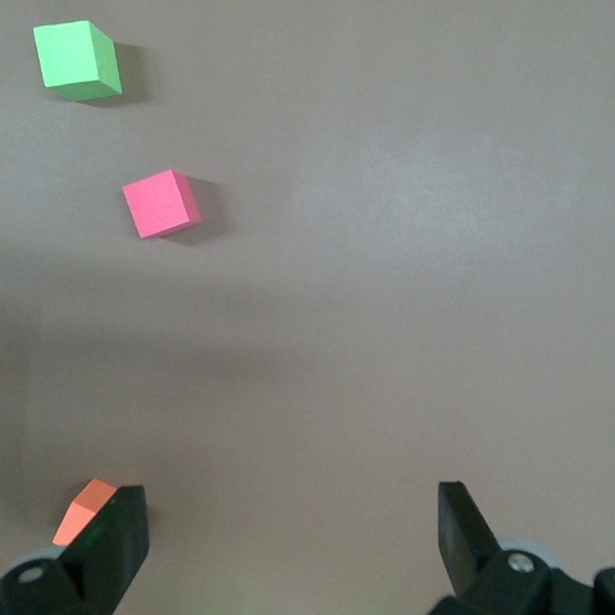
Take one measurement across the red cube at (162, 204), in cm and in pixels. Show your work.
True span ≈ 6.4 cm
Edges: (153, 176), (171, 232)
Span in the image = √((171 − 153)² + (232 − 176)²) = 59 px
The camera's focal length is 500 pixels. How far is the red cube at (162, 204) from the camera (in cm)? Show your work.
Distance = focal length × true span ÷ span in the image = 500 × 6.4 ÷ 59 = 54.2 cm
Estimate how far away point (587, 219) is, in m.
0.607
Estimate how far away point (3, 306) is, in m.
0.632
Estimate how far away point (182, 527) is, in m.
0.675
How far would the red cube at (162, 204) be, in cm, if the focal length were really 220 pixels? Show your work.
Distance = focal length × true span ÷ span in the image = 220 × 6.4 ÷ 59 = 23.9 cm
